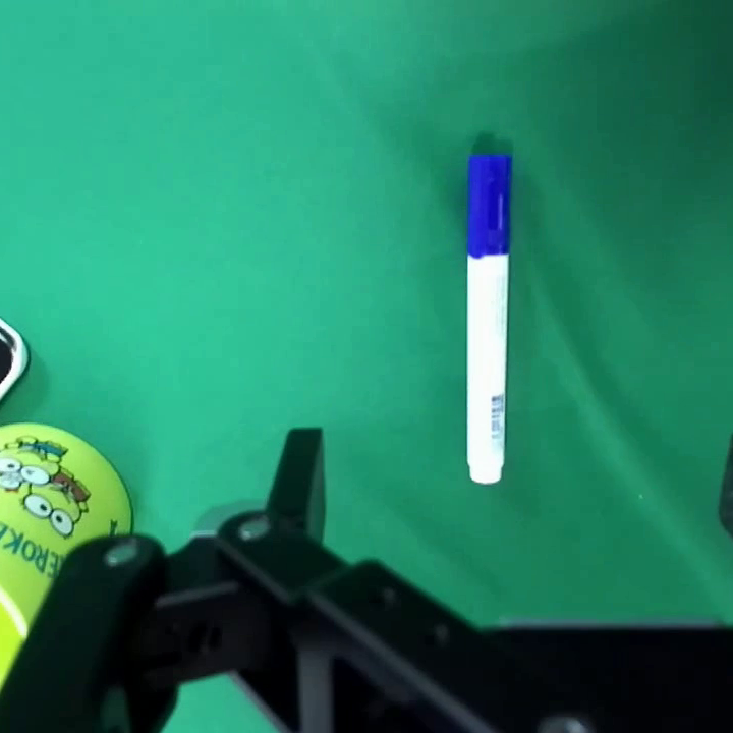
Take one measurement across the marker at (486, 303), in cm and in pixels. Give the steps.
Real size ≈ 13.4 cm
Edge pixels: (484, 484), (489, 156)
Size in the image = √((489 − 484)² + (484 − 156)²) = 328 px
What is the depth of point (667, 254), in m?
0.30
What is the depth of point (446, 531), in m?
0.34
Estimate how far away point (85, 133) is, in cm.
28.9
